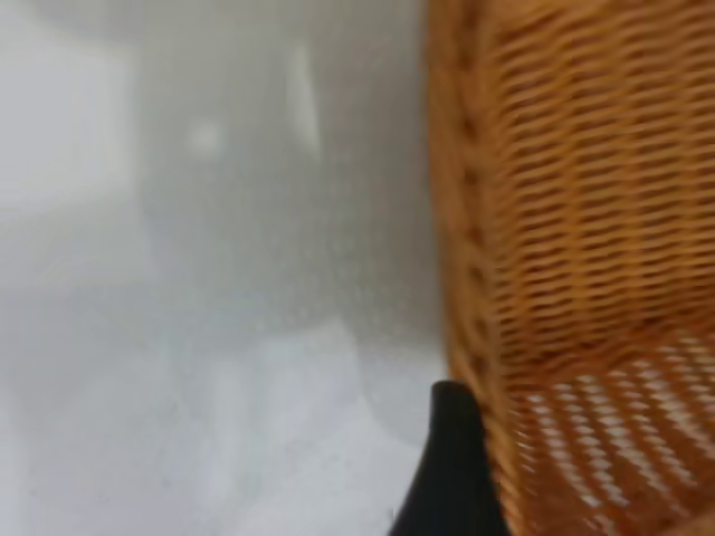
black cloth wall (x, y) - No black cloth wall in this image
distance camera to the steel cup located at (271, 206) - Not visible
